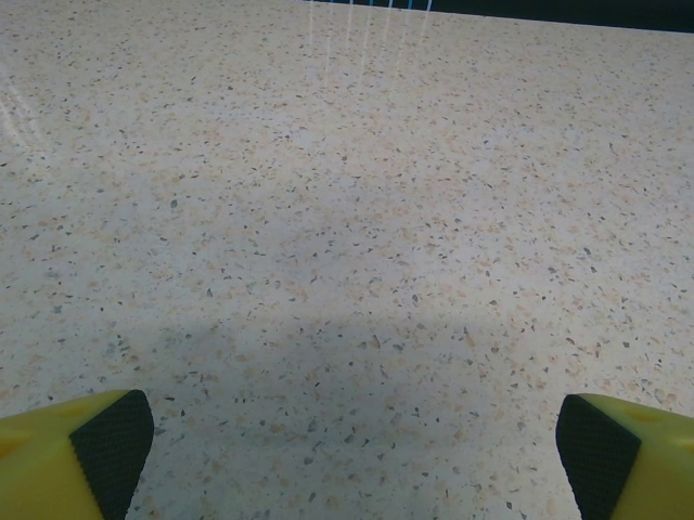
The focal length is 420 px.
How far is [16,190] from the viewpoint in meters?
0.21

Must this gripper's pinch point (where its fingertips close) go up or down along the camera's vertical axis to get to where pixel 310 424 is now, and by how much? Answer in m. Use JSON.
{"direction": "down", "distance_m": 0.026}

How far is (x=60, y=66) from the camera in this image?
0.27 metres

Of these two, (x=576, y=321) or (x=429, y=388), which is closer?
(x=429, y=388)

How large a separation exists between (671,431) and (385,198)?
0.561 ft

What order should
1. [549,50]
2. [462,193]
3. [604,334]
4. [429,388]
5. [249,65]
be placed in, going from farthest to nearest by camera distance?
[549,50] → [249,65] → [462,193] → [604,334] → [429,388]

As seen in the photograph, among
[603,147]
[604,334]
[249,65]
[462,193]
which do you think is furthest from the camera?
[249,65]

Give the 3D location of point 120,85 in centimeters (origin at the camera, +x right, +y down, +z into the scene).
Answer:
(-14.3, -11.1, 26.5)

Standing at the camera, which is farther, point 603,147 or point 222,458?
point 603,147

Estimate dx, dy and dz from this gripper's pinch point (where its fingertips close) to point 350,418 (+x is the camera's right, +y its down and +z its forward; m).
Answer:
(0.000, 0.025, 0.063)

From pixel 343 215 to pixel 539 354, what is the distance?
0.366ft

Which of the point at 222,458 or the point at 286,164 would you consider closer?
the point at 222,458

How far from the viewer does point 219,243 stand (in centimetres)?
19.9

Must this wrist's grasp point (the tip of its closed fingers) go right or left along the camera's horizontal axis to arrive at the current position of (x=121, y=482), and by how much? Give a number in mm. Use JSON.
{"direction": "left", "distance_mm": 46}

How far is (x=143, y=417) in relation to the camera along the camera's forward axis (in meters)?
0.09

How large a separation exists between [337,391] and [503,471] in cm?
6.6

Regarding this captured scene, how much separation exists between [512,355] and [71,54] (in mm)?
329

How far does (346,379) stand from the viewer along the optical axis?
165mm

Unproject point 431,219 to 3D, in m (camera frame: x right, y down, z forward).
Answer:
(0.044, -0.021, 0.220)

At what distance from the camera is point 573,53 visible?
349mm

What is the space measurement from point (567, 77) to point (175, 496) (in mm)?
366

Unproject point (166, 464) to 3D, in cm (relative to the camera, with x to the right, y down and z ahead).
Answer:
(-6.1, 6.9, 14.1)

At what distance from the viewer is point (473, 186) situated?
0.781 feet

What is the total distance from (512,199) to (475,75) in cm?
13.1

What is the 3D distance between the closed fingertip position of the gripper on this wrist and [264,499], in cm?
6.9

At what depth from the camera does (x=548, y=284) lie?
0.20 m

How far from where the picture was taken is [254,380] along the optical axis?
0.529ft
